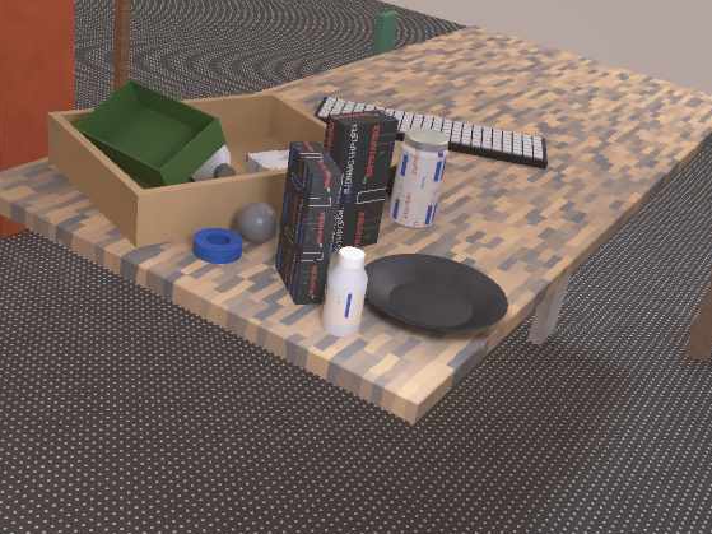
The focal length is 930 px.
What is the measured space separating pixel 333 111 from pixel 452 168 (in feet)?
0.882

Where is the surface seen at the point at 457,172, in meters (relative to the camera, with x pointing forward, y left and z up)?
(1.613, -0.175, 0.162)

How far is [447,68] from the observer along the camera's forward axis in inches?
85.63

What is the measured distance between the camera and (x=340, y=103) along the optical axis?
178.7cm

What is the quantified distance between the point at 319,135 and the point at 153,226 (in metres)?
0.391

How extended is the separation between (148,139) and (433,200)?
429 mm

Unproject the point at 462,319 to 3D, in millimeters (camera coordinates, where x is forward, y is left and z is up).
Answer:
(1172, -134, -65)

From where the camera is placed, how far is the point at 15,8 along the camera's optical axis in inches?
96.43

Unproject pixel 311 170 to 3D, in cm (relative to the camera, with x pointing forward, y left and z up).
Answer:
(107.3, 5.1, 11.1)

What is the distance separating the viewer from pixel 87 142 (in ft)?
4.274

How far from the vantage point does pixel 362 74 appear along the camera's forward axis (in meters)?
2.032

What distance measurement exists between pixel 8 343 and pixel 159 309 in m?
0.407

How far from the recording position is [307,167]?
42.64 inches

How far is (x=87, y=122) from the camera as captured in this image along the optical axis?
1.356 metres

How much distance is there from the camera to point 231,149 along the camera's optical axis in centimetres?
154.4

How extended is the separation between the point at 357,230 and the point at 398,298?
14.5 cm

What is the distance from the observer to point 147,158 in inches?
52.97

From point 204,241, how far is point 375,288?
0.232 m
